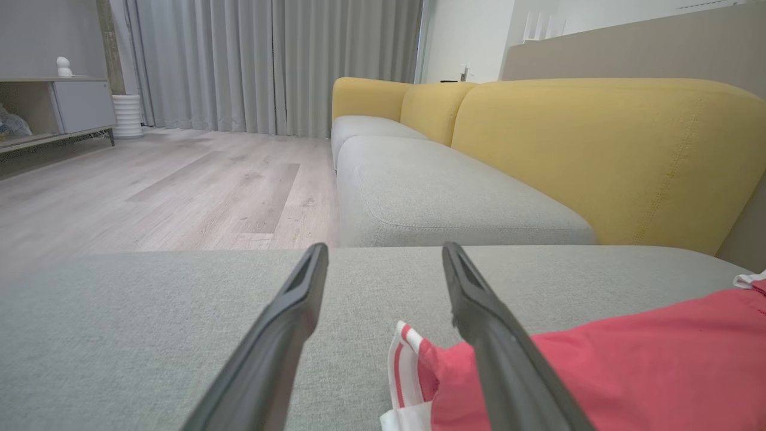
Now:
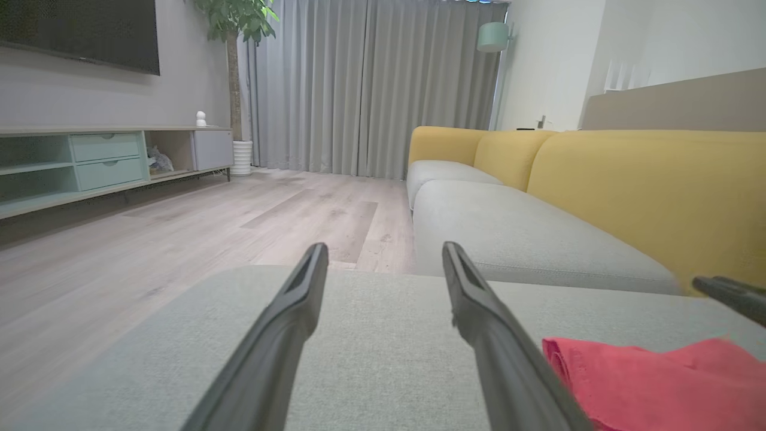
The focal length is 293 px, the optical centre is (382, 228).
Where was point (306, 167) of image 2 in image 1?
[214, 126]
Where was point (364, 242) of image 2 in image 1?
[283, 209]
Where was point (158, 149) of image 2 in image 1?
[5, 108]
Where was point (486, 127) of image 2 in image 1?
[411, 79]
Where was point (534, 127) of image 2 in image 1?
[457, 79]
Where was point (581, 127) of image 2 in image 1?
[502, 78]
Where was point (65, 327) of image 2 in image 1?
out of view
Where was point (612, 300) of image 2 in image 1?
[538, 258]
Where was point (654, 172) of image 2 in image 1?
[570, 121]
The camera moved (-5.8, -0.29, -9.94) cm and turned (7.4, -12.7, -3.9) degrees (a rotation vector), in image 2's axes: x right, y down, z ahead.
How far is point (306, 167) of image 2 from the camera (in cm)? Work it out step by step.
Match in image 1: (214, 126)
Lens distortion: small
Corrected for the turn = (214, 126) rotated by (-7.4, 12.7, 3.9) degrees = (301, 166)
Disparity in x = 301 - 306 = -5 px, too small to triangulate
Estimated depth: about 374.6 cm
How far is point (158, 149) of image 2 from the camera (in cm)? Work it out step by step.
Match in image 1: (5, 108)
Lens distortion: too large to triangulate
Estimated depth: about 215.2 cm
